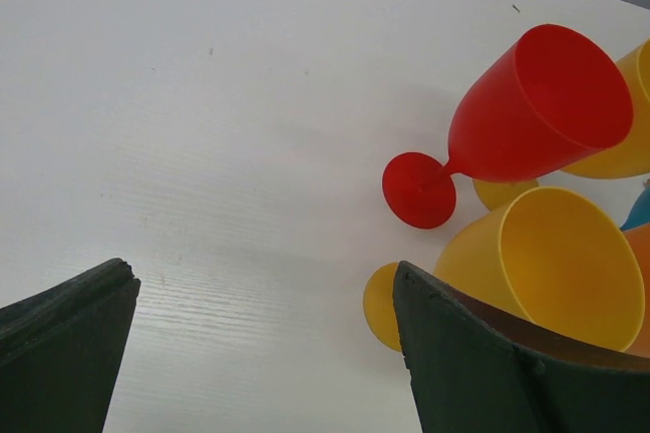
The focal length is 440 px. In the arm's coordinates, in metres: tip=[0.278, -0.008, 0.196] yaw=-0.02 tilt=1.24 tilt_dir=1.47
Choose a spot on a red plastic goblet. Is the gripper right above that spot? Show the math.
Red plastic goblet: at (537, 130)
Going straight down, the gripper lands at: (216, 323)
Gap right in the picture ≈ 0.159 m
Gap up in the picture ≈ 0.093 m
Picture right, in the arm's axes = (cos(yaw), sin(yaw)) = (cos(-0.02), sin(-0.02)) = (1.000, -0.020)
Picture up, in the arm's axes = (-sin(yaw), cos(yaw)) = (0.020, 1.000)
Move = gap right × picture right + gap up × picture up = 0.159 × (1.000, -0.020) + 0.093 × (0.020, 1.000) = (0.161, 0.090) m
Goal = tip + move = (0.278, -0.008) + (0.161, 0.090) = (0.439, 0.082) m
Distance to move = √(0.161² + 0.090²) = 0.184 m
Lined up (within 0.02 m)? 0.184 ≥ 0.02, so no
